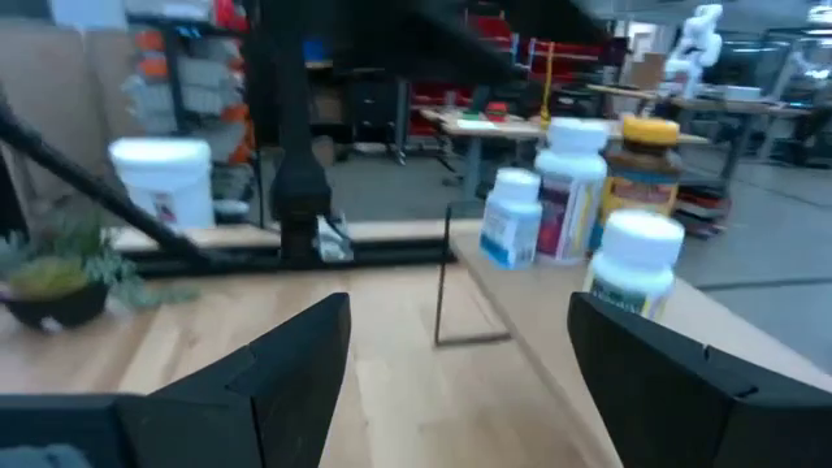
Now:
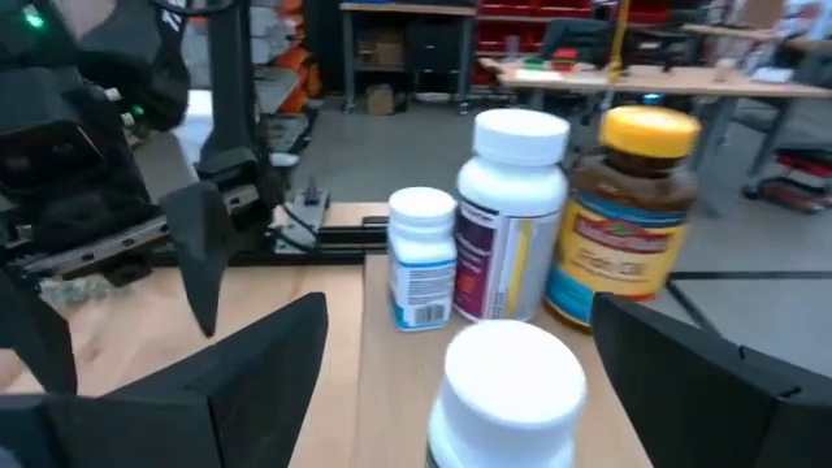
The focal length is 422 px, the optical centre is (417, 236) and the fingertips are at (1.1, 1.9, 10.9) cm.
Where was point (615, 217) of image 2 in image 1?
[638, 181]
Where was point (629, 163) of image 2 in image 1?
[643, 148]
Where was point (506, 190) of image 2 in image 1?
[576, 166]
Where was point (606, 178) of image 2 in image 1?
[630, 158]
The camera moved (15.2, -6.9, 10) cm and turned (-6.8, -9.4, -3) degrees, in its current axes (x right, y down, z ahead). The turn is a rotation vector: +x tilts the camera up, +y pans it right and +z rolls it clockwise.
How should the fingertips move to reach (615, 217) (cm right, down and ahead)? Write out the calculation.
Match in image 1: (638, 181)
Lens distortion: small
Corrected for the turn = (638, 181) rotated by (6.8, 9.4, 3) degrees = (747, 135)
Disparity in x = 747 - 615 = 132 px
Pixels from centre = 747 - 417 = 330 px
Depth = (focal length * move right - pixels from centre * move ahead) / disparity = (422 * 15.2 - 330 * 10) / 132 = (6414.4 - 3300) / 132 = 3114.4 / 132 = 23.6 cm
Right of the camera = (x - centre x) * depth / focal length = (615 - 417) * 23.6 / 422 = 11.1 cm
Down from the camera = (y - centre y) * depth / focal length = (217 - 236) * 23.6 / 422 = -1.1 cm
Offset = (right, down, depth) - fingertips = (11.1, -1.1, 23.6) - (1.1, 1.9, 10.9) = (10.0, -3.0, 12.7) cm
Is that point where the fingertips would close? no
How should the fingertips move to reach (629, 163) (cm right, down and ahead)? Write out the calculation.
Match in image 1: (643, 148)
Lens distortion: small
Corrected for the turn = (643, 148) rotated by (6.8, 9.4, 3) degrees = (758, 96)
Disparity in x = 758 - 629 = 129 px
Pixels from centre = 758 - 417 = 341 px
Depth = (focal length * move right - pixels from centre * move ahead) / disparity = (422 * 15.2 - 341 * 10) / 129 = (6414.4 - 3410) / 129 = 3004.4 / 129 = 23.3 cm
Right of the camera = (x - centre x) * depth / focal length = (629 - 417) * 23.3 / 422 = 11.7 cm
Down from the camera = (y - centre y) * depth / focal length = (163 - 236) * 23.3 / 422 = -4.0 cm
Offset = (right, down, depth) - fingertips = (11.7, -4.0, 23.3) - (1.1, 1.9, 10.9) = (10.6, -5.9, 12.4) cm
Is that point where the fingertips would close? no
